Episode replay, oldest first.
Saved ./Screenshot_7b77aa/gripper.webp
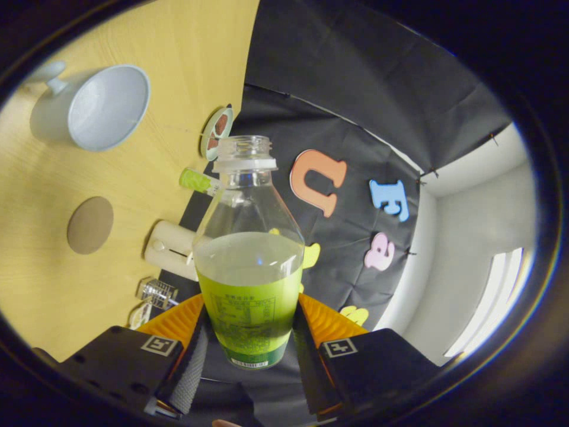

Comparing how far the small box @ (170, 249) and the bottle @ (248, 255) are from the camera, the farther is the small box.
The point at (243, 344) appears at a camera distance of 9.9 centimeters.
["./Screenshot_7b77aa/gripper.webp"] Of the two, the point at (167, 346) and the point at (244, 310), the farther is the point at (244, 310).
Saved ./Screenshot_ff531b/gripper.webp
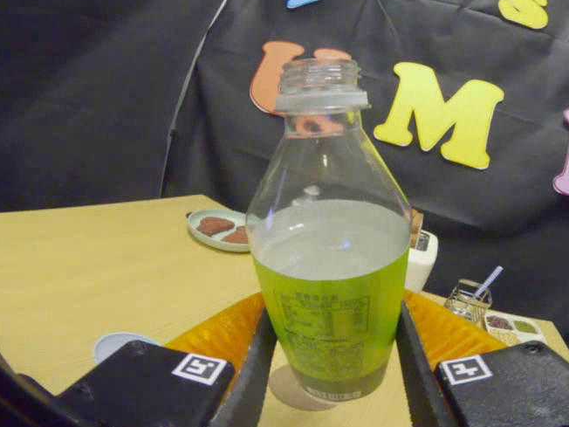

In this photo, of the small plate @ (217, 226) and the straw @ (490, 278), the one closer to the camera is the straw.
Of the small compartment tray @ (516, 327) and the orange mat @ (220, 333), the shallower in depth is the orange mat.
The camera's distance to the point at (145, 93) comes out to 84.9 centimeters.
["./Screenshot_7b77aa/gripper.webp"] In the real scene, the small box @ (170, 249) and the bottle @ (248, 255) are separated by 43.5 centimeters, point to point.
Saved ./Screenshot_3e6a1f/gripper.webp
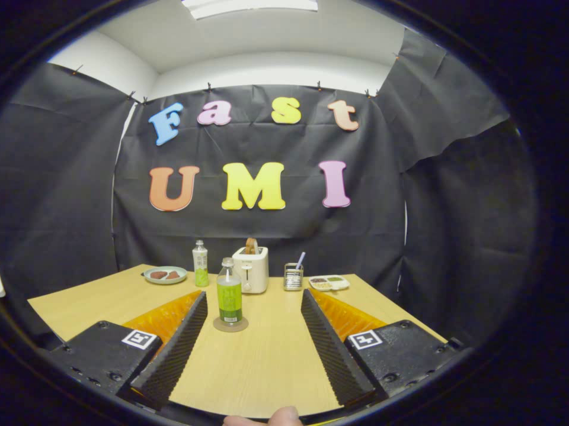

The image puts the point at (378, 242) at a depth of 93.8 centimeters.
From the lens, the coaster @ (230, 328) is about 38.6 centimeters away.
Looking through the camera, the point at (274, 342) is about 34.1 centimeters away.
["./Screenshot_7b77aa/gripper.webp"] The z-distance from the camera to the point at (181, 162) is 51.2 centimeters.
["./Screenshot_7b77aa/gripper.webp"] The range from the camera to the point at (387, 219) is 103.3 centimeters.
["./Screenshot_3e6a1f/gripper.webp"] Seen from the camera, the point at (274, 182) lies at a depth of 99.9 centimeters.
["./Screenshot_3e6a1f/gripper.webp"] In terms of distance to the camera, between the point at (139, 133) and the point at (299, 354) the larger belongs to the point at (139, 133).
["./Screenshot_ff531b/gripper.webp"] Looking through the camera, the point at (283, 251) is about 9.5 centimeters away.
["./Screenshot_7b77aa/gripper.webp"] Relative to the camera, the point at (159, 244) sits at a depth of 40.8 centimeters.
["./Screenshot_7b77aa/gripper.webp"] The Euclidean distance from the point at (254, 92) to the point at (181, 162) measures 61.0 centimeters.
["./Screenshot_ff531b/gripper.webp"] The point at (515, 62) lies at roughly 46.9 centimeters from the camera.
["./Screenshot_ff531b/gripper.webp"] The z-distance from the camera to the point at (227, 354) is 9.5 centimeters.
